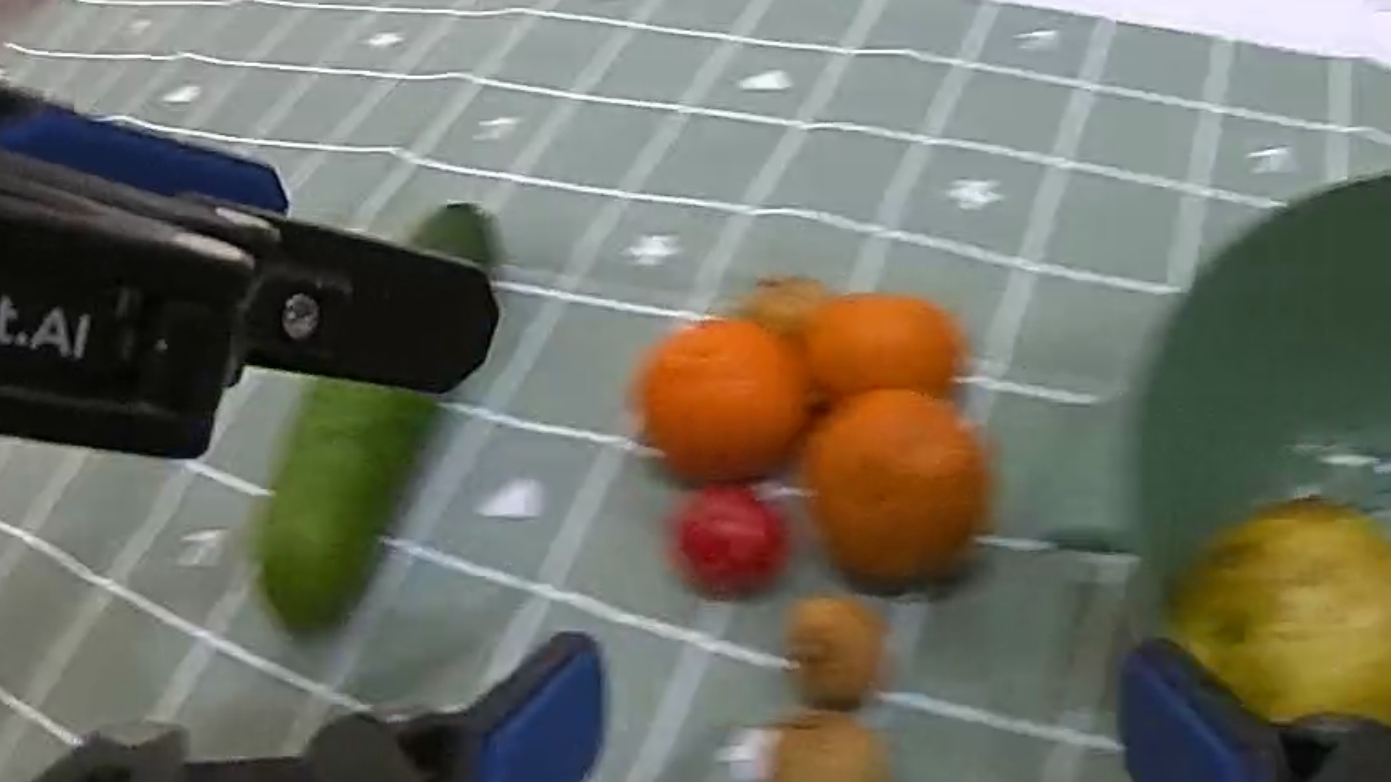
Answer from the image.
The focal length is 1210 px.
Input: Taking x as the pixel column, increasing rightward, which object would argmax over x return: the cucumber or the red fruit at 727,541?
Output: the red fruit
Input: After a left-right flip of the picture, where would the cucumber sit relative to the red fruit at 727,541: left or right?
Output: right
